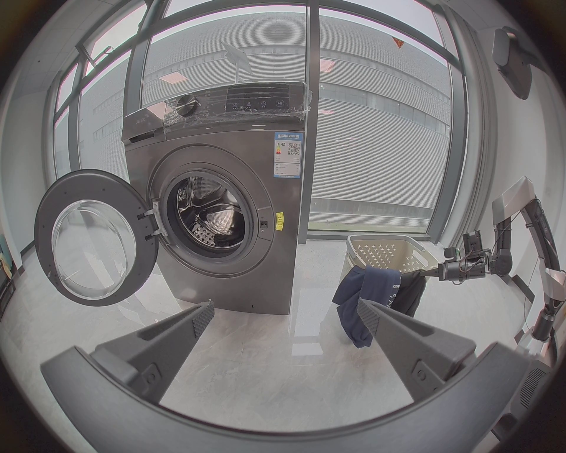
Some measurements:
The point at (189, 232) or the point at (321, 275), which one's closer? The point at (189, 232)
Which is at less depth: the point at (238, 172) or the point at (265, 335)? The point at (238, 172)
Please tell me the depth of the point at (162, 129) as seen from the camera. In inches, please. 12.1 in
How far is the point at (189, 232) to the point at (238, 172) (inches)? 13.7 in
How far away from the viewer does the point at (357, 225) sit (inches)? 51.5 in
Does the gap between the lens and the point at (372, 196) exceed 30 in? Yes
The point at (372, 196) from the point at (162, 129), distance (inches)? 55.0 in
